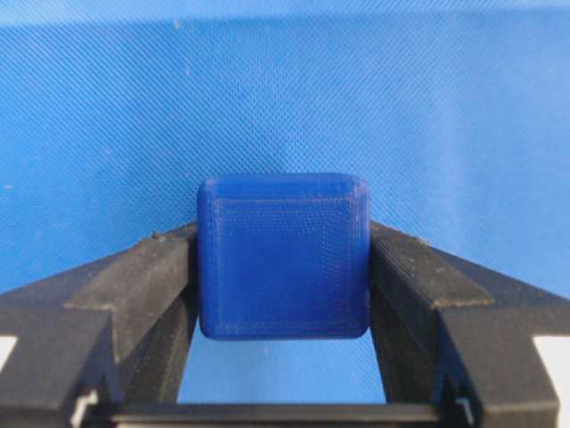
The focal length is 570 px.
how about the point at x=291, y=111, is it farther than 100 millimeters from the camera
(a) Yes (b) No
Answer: a
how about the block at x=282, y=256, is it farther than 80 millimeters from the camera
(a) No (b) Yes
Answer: b
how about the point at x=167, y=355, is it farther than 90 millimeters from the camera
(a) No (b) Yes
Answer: b
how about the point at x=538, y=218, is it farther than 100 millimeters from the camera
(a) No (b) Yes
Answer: b
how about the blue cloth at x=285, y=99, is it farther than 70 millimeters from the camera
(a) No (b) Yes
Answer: b
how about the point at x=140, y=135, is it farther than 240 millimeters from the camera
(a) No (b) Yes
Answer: a
